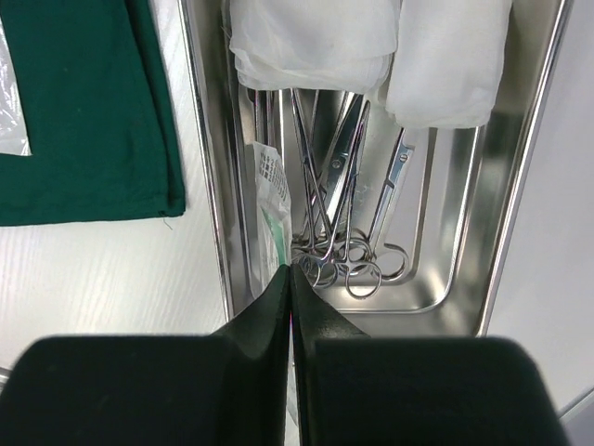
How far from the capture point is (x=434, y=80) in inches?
6.93

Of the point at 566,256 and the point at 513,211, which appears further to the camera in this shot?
the point at 566,256

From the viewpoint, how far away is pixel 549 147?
0.212 metres

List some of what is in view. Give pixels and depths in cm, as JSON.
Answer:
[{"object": "metal instruments", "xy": [339, 205], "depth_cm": 22.7}, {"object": "small steel tray", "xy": [213, 185], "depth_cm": 19.0}]

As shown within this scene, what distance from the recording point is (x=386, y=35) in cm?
17.0

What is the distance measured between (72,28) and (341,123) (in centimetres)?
15.5

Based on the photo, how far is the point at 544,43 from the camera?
0.496 ft

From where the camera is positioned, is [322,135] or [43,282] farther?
[43,282]

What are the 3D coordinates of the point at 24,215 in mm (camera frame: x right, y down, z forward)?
(-185, -4, 245)

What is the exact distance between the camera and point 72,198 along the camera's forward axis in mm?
237

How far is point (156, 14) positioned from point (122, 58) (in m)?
0.031

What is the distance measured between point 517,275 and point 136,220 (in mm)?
270

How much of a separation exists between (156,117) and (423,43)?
0.151 meters

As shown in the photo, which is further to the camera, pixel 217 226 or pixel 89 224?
pixel 89 224

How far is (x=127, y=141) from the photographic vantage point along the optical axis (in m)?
0.218

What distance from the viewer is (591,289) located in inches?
10.03

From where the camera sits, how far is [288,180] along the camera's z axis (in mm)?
224

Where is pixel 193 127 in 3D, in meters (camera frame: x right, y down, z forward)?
(-0.060, -0.056, 0.216)
